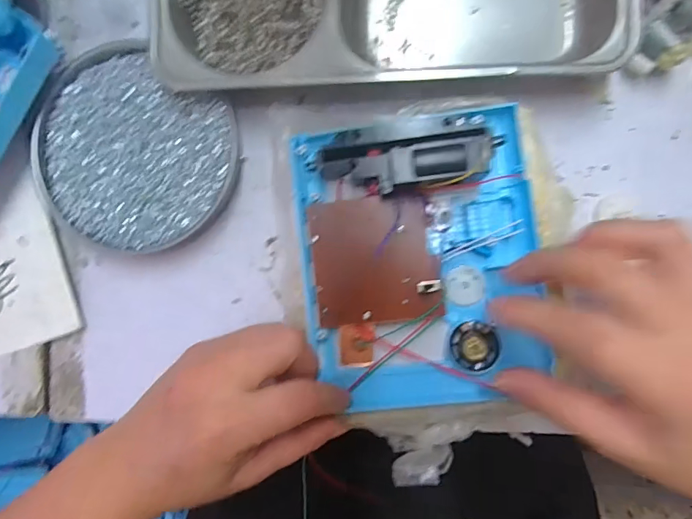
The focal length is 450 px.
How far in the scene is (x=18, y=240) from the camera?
1.041 ft

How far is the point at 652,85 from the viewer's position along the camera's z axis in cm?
28.2

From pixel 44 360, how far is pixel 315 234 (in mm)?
223

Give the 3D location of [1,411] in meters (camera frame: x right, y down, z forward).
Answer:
(-0.243, 0.108, 0.317)

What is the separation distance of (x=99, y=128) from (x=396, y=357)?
0.818ft

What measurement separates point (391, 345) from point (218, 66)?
20.3cm

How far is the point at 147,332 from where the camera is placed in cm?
32.2

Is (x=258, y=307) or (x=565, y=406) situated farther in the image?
(x=258, y=307)

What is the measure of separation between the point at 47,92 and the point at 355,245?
0.758 feet

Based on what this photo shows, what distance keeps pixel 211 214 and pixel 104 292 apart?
99 millimetres

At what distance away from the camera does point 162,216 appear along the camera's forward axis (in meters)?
0.303

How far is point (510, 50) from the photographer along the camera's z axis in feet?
0.948

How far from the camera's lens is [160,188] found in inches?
11.98

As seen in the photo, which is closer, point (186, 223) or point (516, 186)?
point (516, 186)

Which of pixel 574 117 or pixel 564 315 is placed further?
pixel 574 117

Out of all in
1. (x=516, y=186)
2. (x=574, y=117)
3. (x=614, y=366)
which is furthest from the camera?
(x=574, y=117)

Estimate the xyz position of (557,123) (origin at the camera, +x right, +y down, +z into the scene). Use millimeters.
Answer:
(137, -88, 291)

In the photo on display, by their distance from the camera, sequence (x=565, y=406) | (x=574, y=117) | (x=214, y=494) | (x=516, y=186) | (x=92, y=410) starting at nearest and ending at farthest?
(x=565, y=406) < (x=214, y=494) < (x=516, y=186) < (x=574, y=117) < (x=92, y=410)

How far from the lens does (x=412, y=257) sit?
0.261 m

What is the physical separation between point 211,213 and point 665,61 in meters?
0.295

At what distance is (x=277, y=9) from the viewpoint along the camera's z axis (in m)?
0.286

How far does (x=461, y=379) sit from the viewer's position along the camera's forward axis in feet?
0.843

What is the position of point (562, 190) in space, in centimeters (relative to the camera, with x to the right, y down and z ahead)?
(12.2, -3.9, 25.4)
